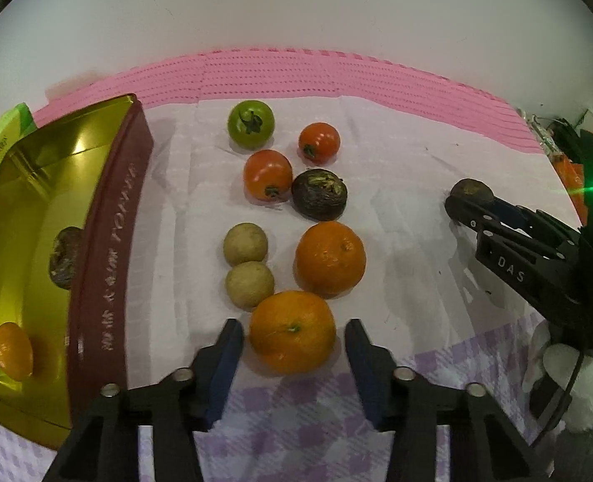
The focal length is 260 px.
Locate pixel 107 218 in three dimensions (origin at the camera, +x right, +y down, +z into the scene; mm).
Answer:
(-103, -14, 113)

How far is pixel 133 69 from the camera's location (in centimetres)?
25.8

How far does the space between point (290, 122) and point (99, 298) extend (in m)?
0.20

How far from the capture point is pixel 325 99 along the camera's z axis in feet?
0.79

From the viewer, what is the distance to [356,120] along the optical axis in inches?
8.85

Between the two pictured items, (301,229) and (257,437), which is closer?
(257,437)

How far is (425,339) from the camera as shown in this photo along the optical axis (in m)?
0.14

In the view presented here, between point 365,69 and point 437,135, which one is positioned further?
point 365,69

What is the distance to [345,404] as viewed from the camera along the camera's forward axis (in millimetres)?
115

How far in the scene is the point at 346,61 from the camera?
11.85 inches

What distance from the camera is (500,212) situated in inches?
6.87

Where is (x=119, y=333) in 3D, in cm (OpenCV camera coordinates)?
(-9.8, 4.9, 11.1)

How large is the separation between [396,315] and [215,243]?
11.7 cm

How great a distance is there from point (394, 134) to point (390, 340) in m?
0.19

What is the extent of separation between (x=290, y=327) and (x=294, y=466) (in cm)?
8.2

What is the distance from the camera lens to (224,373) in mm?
80

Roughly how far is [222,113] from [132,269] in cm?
15.8

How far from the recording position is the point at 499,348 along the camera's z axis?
141mm

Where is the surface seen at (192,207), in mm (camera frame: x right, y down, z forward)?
(-69, -23, 161)

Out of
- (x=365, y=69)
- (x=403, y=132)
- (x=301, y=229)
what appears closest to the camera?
(x=301, y=229)

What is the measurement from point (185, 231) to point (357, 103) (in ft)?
0.70

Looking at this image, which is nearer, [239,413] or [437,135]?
[239,413]

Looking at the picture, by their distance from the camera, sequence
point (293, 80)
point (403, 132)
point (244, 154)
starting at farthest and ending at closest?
point (293, 80) → point (403, 132) → point (244, 154)
